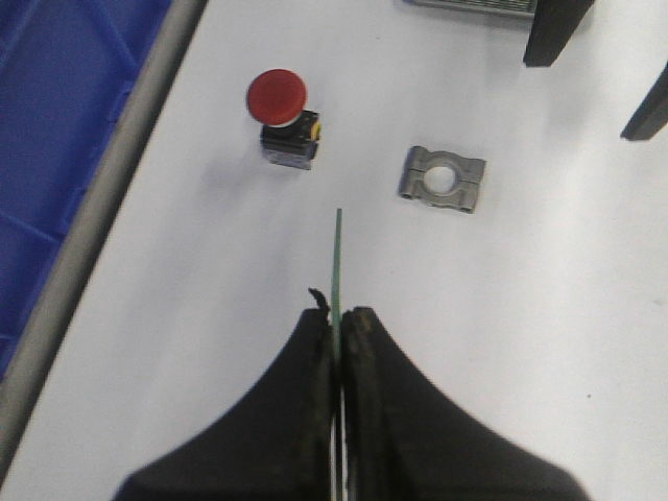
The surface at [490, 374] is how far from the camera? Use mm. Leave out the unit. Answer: 323
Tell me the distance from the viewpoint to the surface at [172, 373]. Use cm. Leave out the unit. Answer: 34.5
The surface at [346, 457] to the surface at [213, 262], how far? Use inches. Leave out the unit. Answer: 11.5
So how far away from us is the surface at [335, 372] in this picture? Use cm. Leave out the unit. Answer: 11.3
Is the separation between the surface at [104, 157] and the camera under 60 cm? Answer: yes
